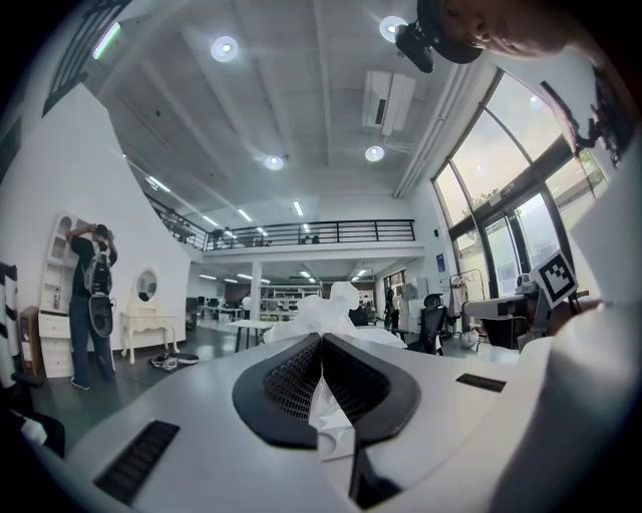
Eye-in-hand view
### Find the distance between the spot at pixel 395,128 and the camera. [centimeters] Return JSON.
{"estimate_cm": 292}

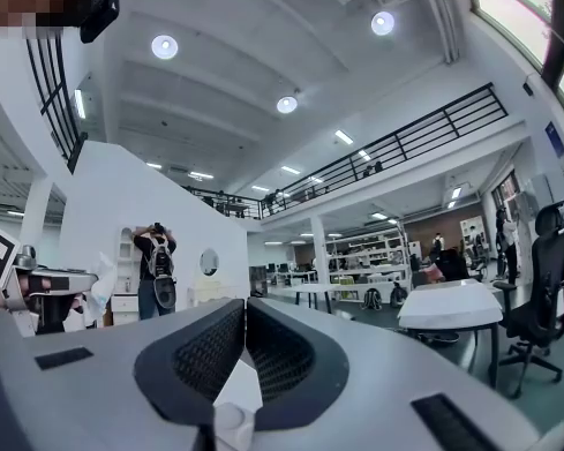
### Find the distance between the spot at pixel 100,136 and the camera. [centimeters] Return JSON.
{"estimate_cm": 304}

